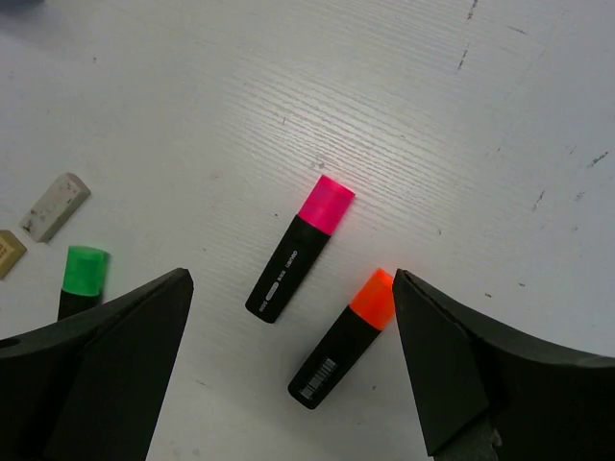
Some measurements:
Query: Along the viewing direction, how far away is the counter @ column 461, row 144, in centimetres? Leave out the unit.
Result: 24.5
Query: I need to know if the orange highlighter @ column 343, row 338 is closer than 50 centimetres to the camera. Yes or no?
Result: yes
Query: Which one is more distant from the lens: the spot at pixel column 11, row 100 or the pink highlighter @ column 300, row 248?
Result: spot at pixel column 11, row 100
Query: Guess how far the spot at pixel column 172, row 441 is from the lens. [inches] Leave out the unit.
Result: 10.9
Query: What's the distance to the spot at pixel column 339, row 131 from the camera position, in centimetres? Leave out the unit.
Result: 25.4
